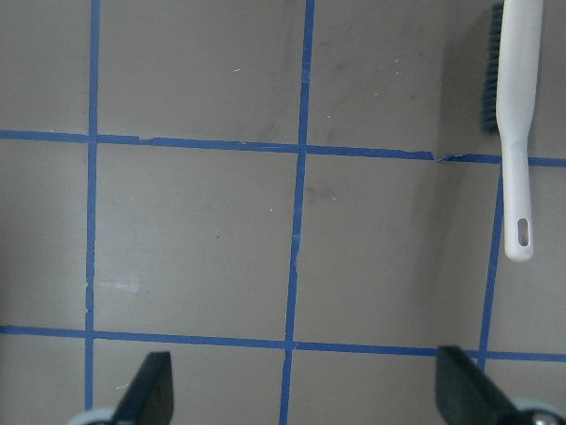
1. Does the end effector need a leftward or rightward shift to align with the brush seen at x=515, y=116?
right
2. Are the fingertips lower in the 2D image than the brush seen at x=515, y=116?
yes
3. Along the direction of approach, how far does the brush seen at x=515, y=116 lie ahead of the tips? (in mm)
304 mm
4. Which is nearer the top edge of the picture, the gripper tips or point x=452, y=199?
point x=452, y=199
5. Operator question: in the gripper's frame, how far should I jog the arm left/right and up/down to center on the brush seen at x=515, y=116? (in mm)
right by 240 mm, up by 116 mm
